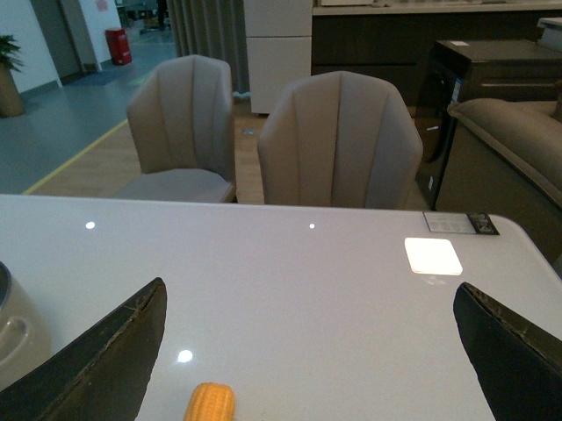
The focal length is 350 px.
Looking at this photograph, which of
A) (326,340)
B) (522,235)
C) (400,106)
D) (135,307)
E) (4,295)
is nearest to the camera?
(135,307)

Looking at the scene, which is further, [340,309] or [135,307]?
[340,309]

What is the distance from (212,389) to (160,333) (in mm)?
338

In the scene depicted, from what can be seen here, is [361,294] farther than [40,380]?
Yes

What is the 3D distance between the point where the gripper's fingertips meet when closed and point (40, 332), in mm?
476

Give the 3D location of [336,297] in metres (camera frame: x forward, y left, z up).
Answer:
(0.573, -0.091, -0.136)

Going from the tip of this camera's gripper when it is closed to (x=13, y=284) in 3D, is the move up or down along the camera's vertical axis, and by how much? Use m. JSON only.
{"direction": "down", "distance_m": 0.059}

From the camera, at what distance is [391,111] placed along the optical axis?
954mm

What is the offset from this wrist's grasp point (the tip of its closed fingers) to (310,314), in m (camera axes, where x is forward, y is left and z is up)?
(0.444, -0.038, -0.133)

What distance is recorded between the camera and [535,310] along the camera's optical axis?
1.811 feet

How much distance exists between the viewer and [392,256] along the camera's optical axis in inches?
25.92

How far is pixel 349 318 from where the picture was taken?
53.6 centimetres

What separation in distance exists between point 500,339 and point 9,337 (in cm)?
46.1

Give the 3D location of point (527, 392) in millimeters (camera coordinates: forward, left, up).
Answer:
(74, -53, -38)

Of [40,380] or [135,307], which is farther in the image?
[135,307]

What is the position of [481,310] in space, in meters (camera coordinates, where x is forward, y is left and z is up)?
(0.087, -0.050, -0.024)

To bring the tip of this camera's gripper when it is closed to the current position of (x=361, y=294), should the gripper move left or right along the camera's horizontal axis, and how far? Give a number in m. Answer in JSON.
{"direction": "right", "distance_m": 0.125}

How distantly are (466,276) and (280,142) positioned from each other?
0.580 meters

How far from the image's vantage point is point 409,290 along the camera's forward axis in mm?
586

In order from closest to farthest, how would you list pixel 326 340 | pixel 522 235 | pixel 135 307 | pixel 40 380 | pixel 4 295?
pixel 40 380 < pixel 135 307 < pixel 4 295 < pixel 326 340 < pixel 522 235

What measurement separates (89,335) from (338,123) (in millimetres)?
987

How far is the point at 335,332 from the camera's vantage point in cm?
51.4

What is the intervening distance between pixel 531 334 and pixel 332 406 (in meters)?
0.402

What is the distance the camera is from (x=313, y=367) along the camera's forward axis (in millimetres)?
465

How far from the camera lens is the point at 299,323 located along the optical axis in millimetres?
529

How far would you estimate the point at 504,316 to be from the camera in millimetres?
82

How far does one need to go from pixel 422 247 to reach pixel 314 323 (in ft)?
0.947
